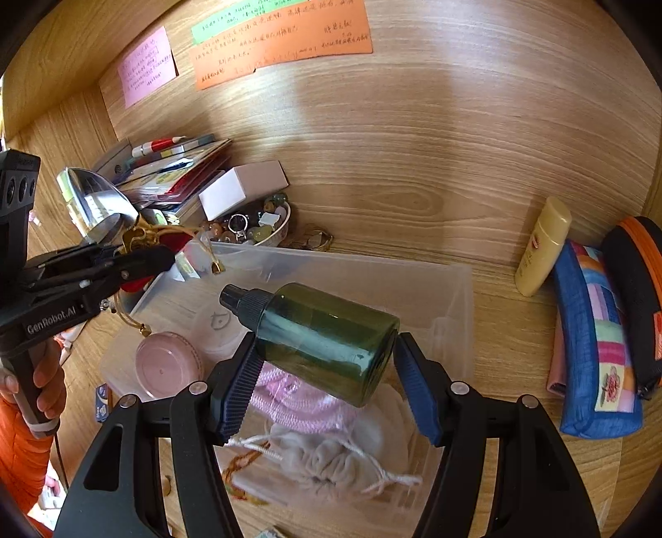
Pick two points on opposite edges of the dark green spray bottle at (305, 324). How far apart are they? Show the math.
Real span ≈ 3.9 cm
Edges: (288, 372), (318, 289)
Apparent span = √((318 − 288)² + (372 − 289)²) = 88 px
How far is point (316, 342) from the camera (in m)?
0.10
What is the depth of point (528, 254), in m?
0.19
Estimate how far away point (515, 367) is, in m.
0.17
